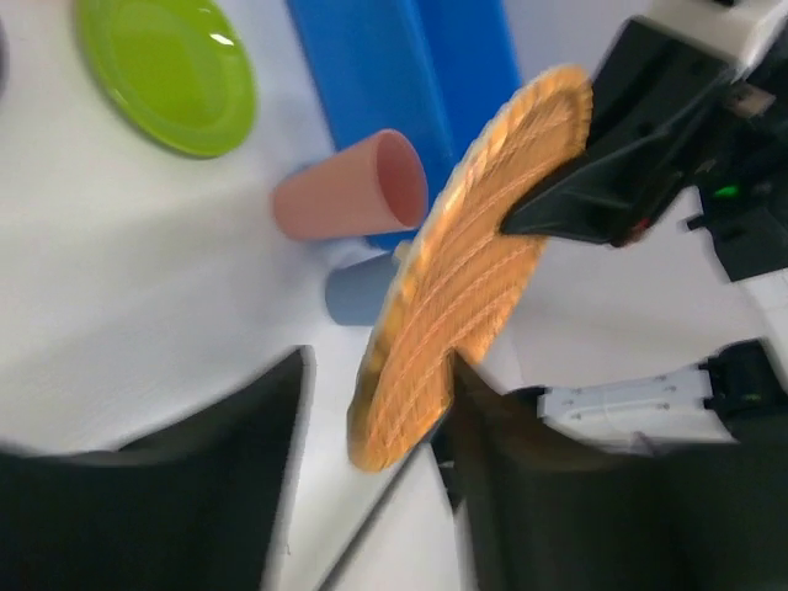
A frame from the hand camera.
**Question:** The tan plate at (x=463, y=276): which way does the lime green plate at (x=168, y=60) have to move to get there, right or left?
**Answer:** Right.

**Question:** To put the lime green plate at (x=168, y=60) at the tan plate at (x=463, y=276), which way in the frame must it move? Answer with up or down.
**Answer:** Down.

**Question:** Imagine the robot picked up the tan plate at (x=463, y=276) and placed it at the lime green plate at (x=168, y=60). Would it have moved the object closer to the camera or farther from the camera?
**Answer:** Farther.

